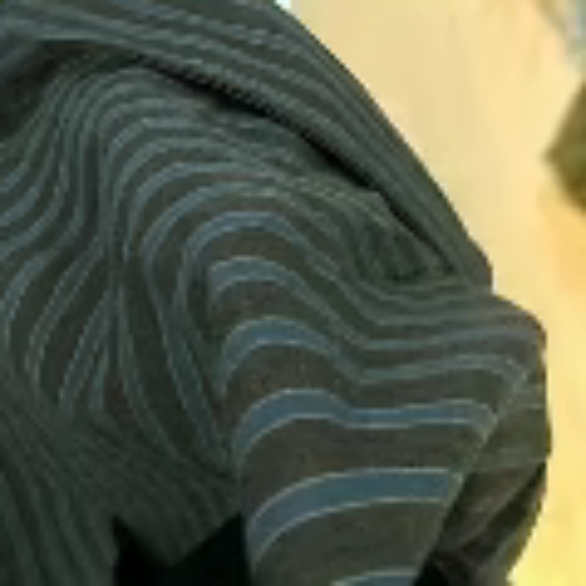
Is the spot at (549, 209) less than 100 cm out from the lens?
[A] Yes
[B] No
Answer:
[A]
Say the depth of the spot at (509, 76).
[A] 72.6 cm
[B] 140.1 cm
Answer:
[A]
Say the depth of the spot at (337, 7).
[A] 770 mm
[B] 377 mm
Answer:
[A]
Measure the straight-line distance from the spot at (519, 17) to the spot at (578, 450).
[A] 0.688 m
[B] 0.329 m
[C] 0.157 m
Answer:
[B]
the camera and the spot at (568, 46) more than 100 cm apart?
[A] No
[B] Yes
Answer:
[A]
